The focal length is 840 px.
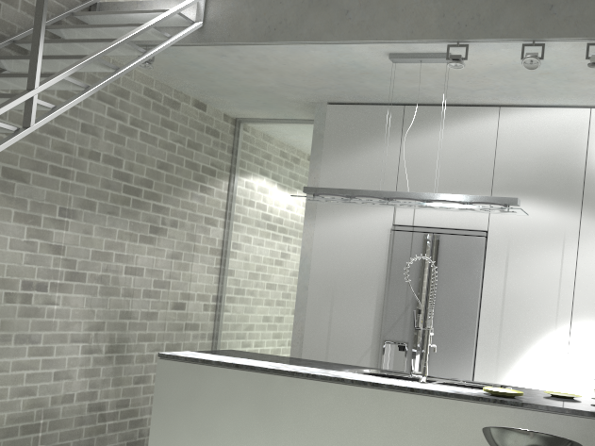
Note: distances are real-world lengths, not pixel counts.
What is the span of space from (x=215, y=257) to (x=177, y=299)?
691 millimetres

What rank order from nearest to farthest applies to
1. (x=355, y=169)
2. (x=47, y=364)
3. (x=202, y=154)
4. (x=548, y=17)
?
1. (x=548, y=17)
2. (x=47, y=364)
3. (x=355, y=169)
4. (x=202, y=154)

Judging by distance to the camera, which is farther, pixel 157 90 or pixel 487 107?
pixel 157 90

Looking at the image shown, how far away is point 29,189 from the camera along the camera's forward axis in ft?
18.4

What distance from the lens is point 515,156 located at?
245 inches

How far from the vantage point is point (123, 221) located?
21.4ft

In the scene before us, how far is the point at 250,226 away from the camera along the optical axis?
308 inches

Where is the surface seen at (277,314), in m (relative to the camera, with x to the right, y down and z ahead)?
(-0.18, 0.83, 7.59)

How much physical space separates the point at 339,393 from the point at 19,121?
8.90ft

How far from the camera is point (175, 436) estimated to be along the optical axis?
496 centimetres

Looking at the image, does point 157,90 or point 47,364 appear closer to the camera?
point 47,364

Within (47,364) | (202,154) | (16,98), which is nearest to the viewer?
(16,98)

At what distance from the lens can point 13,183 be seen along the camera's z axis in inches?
216

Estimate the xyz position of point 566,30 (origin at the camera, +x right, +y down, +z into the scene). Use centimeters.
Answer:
(151, -108, 469)

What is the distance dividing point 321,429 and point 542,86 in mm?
2825

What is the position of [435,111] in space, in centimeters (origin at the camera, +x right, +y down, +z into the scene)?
(107, -87, 653)

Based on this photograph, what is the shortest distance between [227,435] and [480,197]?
206 cm

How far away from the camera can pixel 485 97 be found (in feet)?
20.3

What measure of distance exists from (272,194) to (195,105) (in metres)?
1.07

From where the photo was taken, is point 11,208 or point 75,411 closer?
point 11,208

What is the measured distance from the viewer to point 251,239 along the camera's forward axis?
307 inches

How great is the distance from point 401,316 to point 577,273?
136 centimetres

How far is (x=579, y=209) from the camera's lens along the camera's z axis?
5.98 metres
